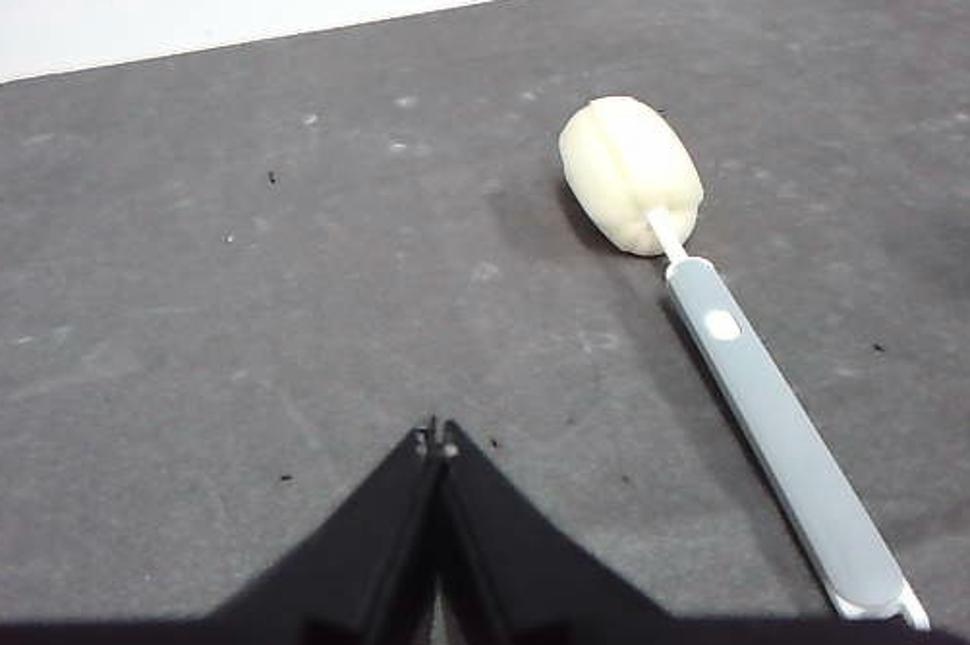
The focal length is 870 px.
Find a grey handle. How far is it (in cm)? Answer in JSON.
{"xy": [856, 566], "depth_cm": 23.2}
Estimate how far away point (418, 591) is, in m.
0.11
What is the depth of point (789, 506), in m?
0.26
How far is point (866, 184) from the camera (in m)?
0.42
